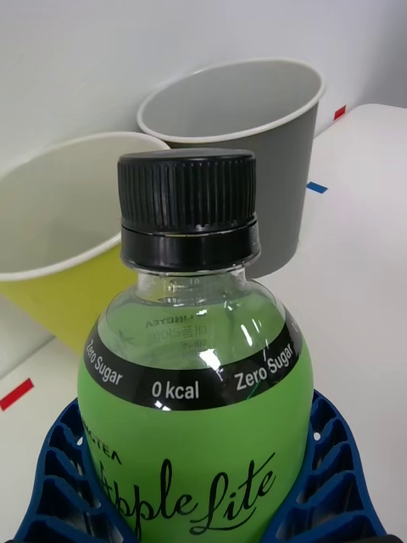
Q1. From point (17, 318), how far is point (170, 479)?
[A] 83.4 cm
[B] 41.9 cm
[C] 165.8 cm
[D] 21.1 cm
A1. B

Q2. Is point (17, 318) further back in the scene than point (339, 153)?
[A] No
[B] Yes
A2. A

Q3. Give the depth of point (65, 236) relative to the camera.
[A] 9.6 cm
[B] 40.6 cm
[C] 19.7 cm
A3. B

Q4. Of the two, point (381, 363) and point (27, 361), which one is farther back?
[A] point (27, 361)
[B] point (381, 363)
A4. A

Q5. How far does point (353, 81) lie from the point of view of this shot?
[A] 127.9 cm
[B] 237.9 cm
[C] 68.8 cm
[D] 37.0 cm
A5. C

